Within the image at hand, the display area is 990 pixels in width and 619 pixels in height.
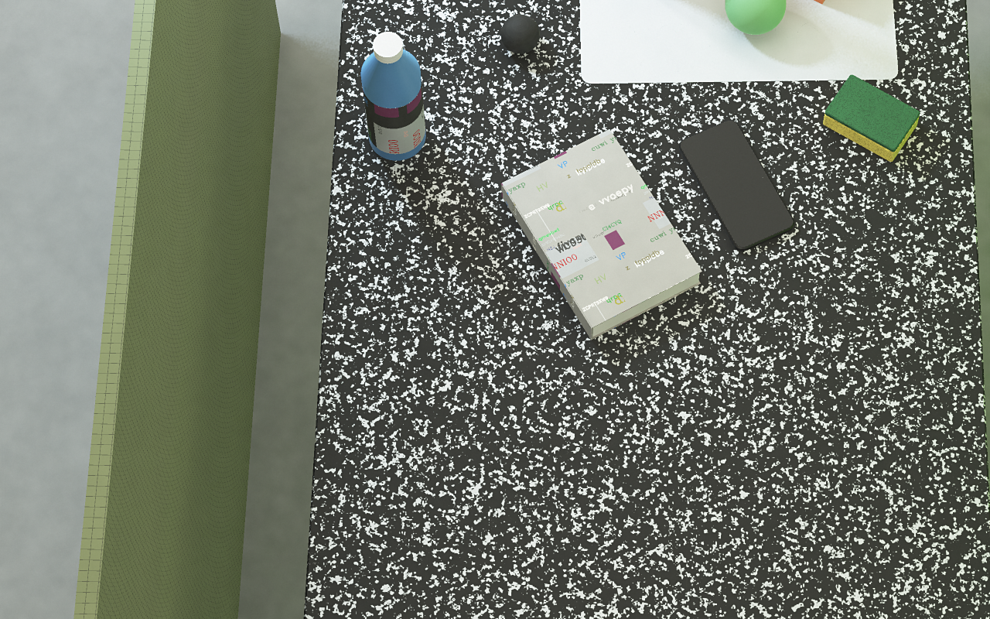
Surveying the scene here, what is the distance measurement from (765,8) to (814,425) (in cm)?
46.8

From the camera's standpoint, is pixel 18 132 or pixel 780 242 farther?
pixel 18 132

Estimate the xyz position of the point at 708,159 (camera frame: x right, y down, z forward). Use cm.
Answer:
(22.9, -16.1, 298.2)

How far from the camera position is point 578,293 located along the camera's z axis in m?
2.89

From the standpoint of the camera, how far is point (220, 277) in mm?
3183

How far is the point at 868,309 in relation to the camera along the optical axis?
9.555ft

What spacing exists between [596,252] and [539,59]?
259 mm

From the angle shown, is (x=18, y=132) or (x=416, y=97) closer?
(x=416, y=97)

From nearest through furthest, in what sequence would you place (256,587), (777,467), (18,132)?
(777,467) < (256,587) < (18,132)

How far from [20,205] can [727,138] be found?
1.10 metres

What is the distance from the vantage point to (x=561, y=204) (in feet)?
9.63

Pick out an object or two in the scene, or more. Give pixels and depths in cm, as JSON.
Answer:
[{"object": "bottle", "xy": [393, 99], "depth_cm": 287.5}, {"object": "book", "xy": [601, 234], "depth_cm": 292.1}]

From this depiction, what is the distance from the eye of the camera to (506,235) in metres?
2.96

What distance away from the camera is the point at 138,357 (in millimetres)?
2603

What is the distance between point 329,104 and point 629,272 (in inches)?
36.36

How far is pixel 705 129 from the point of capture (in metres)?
3.00

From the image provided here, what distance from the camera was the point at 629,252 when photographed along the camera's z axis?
2912mm

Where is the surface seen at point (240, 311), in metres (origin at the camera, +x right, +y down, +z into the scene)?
(-0.309, 0.002, 3.385)
